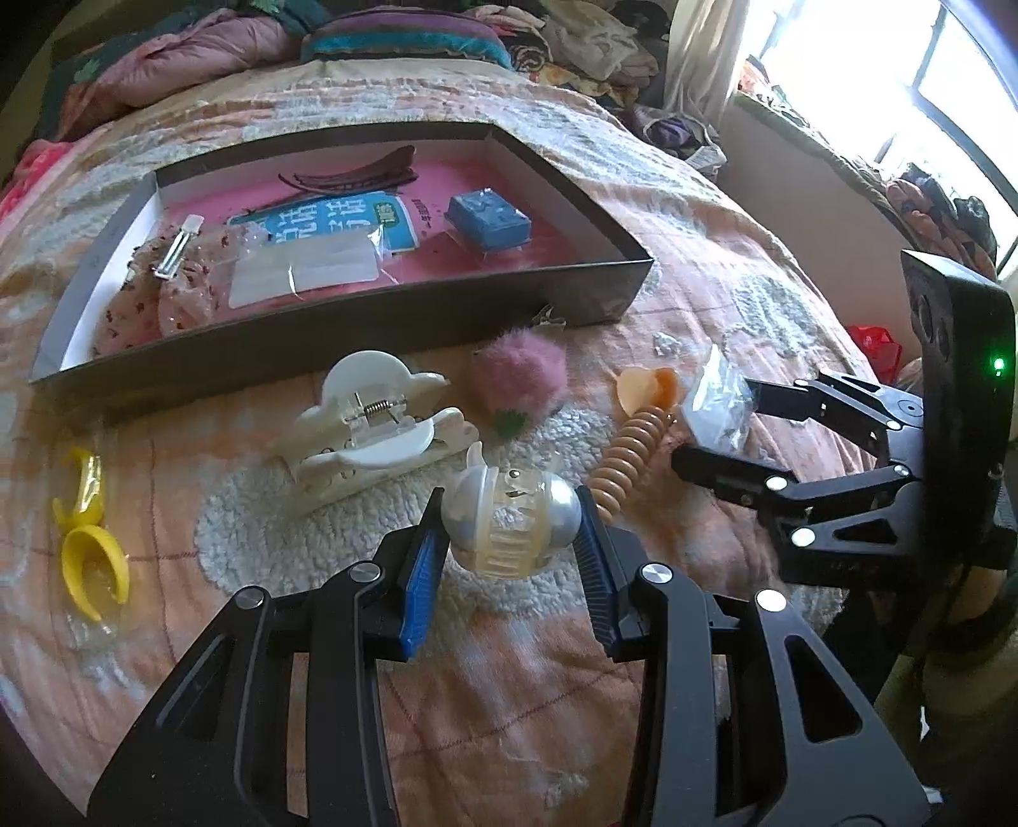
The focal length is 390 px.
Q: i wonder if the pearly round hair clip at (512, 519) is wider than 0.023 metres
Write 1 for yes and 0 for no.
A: 1
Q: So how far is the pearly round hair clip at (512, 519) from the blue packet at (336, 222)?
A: 0.202 metres
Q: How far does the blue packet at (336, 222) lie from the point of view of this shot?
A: 0.201 metres
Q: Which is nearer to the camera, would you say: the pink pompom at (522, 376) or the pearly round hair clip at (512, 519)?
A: the pearly round hair clip
